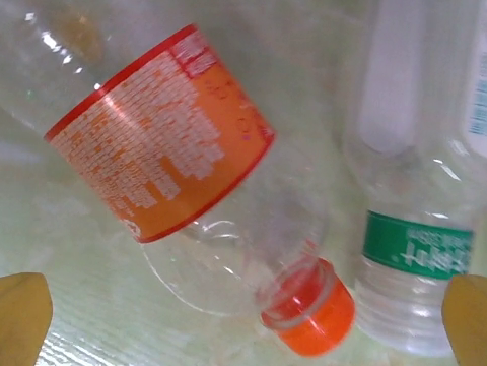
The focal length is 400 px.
Which side edge of the frame is the orange-labelled bottle near 160,136 farthest from: right or left?
right

If a sideways scanning beam hits the green-labelled bottle near 419,207 after the orange-labelled bottle near 160,136, is it travelling toward the right or left?
right

A crop window starts centred on the image; to move it farther from the green-labelled bottle near 419,207, should it slide right or left?
left

With y growing downward, would a filter keeping objects whose y is greater than the y of the green-labelled bottle near 419,207 keep the orange-labelled bottle near 160,136?
no

